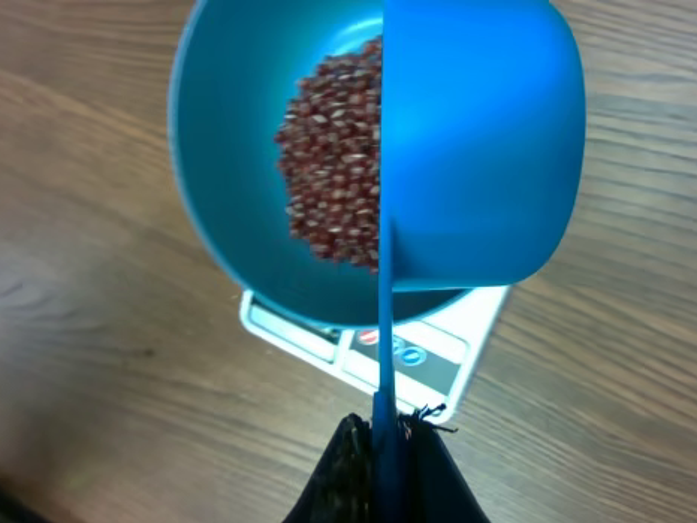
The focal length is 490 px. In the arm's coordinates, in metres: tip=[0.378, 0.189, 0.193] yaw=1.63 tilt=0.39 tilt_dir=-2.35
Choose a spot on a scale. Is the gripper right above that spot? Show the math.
Scale: pixel (440, 341)
Where the gripper would land: (490, 288)
Offset right in the image ~ -0.027 m
Offset up in the image ~ -0.032 m
Image right, in the arm's axes = (cos(yaw), sin(yaw)) = (cos(1.63), sin(1.63)) = (-0.059, 0.998)
Image up, in the arm's axes = (-sin(yaw), cos(yaw)) = (-0.998, -0.059)
Move = offset right * image right + offset up * image up = -0.027 * (-0.059, 0.998) + (-0.032) * (-0.998, -0.059) = (0.034, -0.025) m
Goal = tip + move = (0.378, 0.189) + (0.034, -0.025) = (0.412, 0.164) m
Distance to move = sqrt(0.034**2 + (-0.025)**2) = 0.042 m
Lined up (within 0.02 m)? 0.042 >= 0.02, so no
